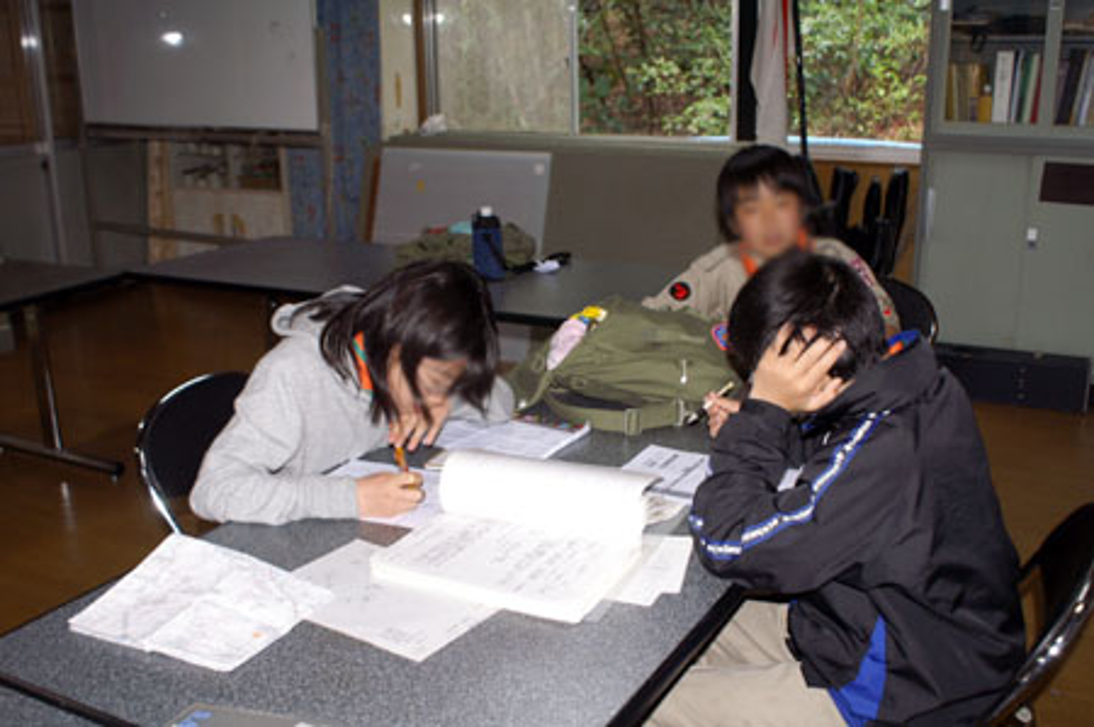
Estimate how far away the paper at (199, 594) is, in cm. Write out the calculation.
Opposite edges: (70, 629), (329, 592)
Real size ≈ 39.6 cm
Apparent size = sqrt((329 - 70)^2 + (629 - 592)^2) = 262 px
Focal length ≈ 1180 px
Distance from the camera = focal length * real size / apparent size = 1180 * 39.6 / 262 = 178.4 cm
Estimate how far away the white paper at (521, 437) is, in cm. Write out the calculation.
Opposite edges: (444, 427), (582, 437)
Real size ≈ 28.1 cm
Apparent size = sqrt((582 - 444)^2 + (437 - 427)^2) = 138 px
Distance from the camera = focal length * real size / apparent size = 1180 * 28.1 / 138 = 240.3 cm
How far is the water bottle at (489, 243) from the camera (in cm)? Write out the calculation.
Opposite edges: (481, 207), (492, 280)
Real size ≈ 23.2 cm
Apparent size = sqrt((492 - 481)^2 + (280 - 207)^2) = 74 px
Distance from the camera = focal length * real size / apparent size = 1180 * 23.2 / 74 = 369.9 cm
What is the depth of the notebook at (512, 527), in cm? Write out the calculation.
Opposite edges: (389, 546), (612, 594)
Real size ≈ 36.0 cm
Apparent size = sqrt((612 - 389)^2 + (594 - 546)^2) = 228 px
Distance from the camera = focal length * real size / apparent size = 1180 * 36.0 / 228 = 186.3 cm
